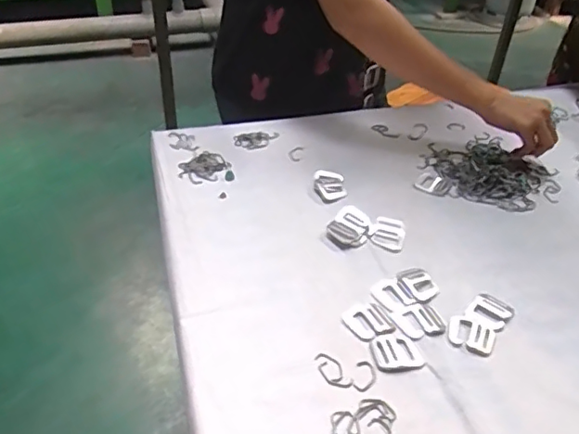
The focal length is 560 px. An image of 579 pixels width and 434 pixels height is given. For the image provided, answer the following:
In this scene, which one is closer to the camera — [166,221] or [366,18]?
[166,221]

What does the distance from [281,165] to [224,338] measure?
34.3cm

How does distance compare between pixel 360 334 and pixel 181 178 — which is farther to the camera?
pixel 181 178

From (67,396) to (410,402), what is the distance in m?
1.206

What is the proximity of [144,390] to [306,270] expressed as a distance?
0.976 m

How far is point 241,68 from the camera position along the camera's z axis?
3.496ft

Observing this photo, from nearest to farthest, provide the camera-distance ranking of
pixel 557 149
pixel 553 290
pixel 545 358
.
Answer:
pixel 545 358
pixel 553 290
pixel 557 149

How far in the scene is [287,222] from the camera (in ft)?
2.360

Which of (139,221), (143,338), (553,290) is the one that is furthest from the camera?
(139,221)

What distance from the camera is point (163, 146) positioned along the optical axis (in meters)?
0.855

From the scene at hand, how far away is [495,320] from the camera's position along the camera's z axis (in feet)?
1.952

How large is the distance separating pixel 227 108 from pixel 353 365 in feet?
2.269

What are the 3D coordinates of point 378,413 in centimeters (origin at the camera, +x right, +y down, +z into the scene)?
(8.0, 17.7, 50.2)

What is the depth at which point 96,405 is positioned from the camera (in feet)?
4.682

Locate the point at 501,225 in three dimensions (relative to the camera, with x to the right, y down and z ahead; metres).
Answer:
(0.278, 0.012, 0.732)

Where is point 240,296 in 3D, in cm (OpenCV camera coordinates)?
(-5.3, 8.6, 60.8)

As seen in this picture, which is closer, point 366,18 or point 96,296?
point 366,18

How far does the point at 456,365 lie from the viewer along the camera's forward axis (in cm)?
54.3

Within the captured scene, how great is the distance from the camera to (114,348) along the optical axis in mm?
1563

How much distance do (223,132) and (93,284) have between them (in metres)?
1.061

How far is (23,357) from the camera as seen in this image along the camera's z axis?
1527 mm

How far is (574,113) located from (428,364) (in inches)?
27.44

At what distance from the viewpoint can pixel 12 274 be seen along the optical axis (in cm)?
178.2
